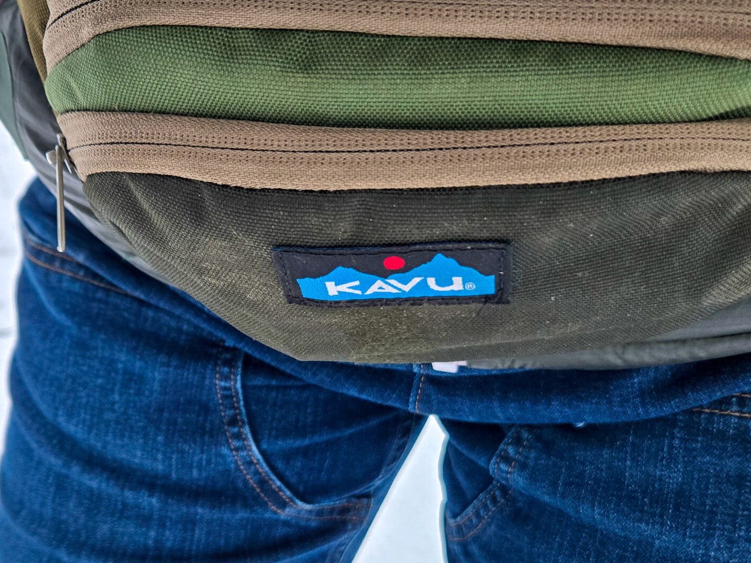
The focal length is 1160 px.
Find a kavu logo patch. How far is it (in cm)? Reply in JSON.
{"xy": [393, 273], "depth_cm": 34.1}
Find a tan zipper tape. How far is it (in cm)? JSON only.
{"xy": [468, 3], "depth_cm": 29.3}
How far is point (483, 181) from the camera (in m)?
0.316
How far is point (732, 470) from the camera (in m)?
0.372
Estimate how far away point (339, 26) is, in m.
0.304
